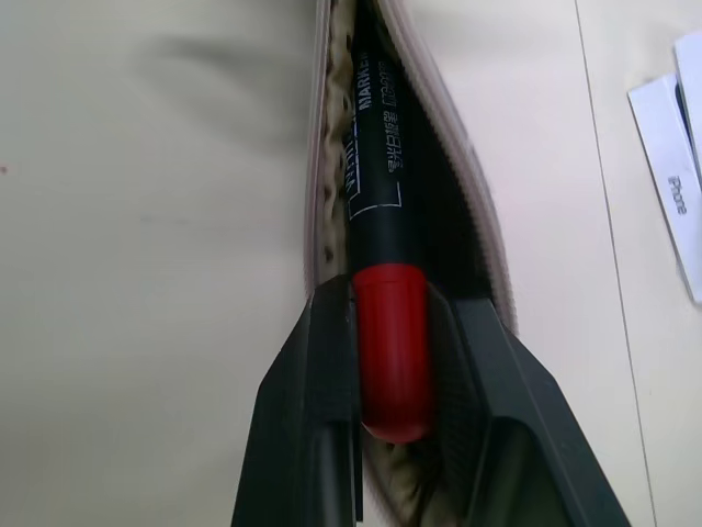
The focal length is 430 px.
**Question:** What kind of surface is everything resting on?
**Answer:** Everything rests on a pale, off-white flat surface.

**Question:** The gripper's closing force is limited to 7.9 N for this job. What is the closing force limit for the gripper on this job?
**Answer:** The closing force limit is 7.9 N.

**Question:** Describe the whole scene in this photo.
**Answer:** Two dark gripper jaws are positioned around the red end of a black marker, which lies in an open zippered pouch. The pouch rests on a pale surface with a thin dark line running along the right side. At the right edge, part of a white item printed with the word iPhone is visible.

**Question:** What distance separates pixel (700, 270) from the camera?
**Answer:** about 0.332 metres

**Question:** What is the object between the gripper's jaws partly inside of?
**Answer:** An open zippered pouch

